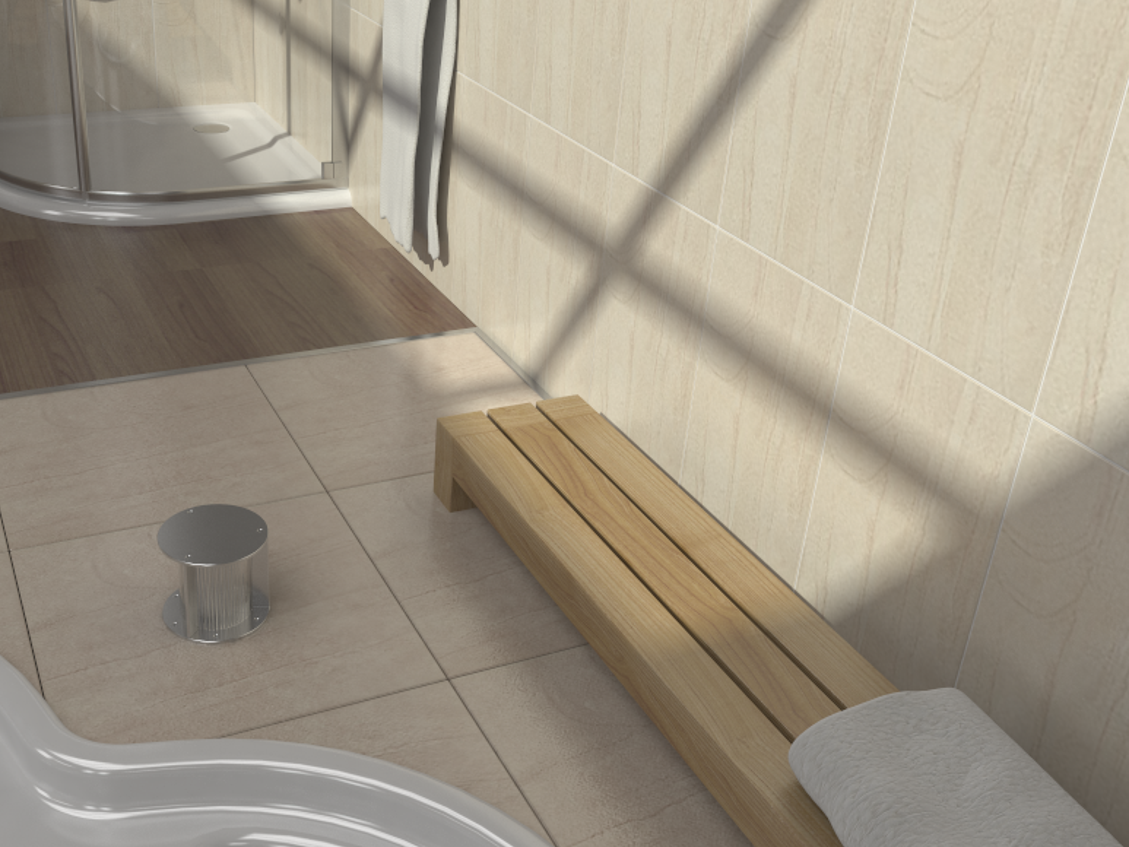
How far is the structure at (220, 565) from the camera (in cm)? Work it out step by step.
Opposite edges: (213, 504), (213, 642)
Actual size ~ 19.3 cm
Apparent size = 642 - 504 = 138 px
Focal length ~ 1300 px
Depth = focal length * actual size / apparent size = 1300 * 19.3 / 138 = 181.8 cm
